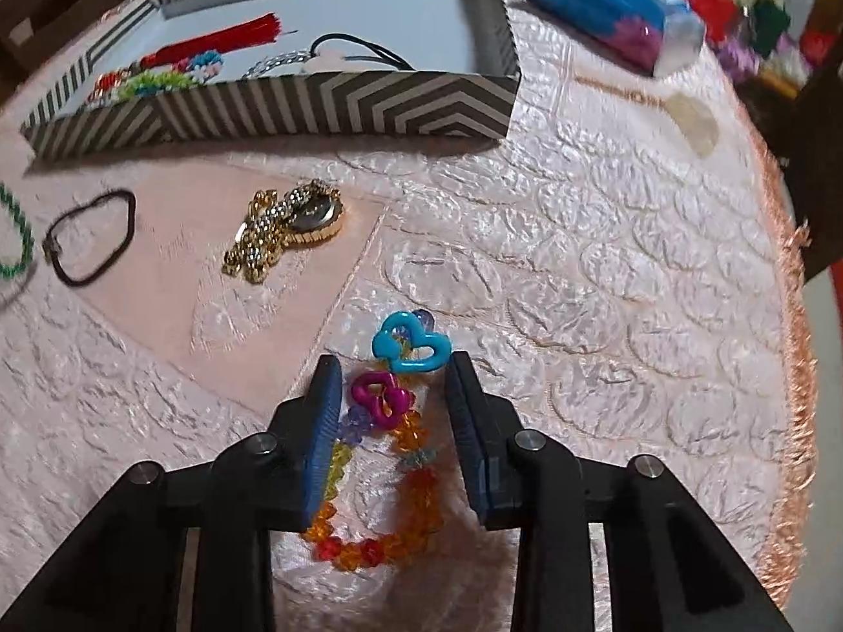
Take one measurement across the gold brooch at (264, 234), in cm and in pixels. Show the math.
True span ≈ 5.4 cm
Edges: (222, 261), (336, 189)
Span in the image = √((336 - 222)² + (261 - 189)²) = 135 px
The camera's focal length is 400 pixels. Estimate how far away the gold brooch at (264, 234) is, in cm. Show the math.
Distance from the camera = focal length × true span / span in the image = 400 × 5.4 / 135 = 16.0 cm
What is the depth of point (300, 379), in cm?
12.7
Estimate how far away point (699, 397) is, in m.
0.109
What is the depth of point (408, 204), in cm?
16.2
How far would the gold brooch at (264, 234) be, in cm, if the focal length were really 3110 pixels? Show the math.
Distance from the camera = focal length × true span / span in the image = 3110 × 5.4 / 135 = 124.4 cm
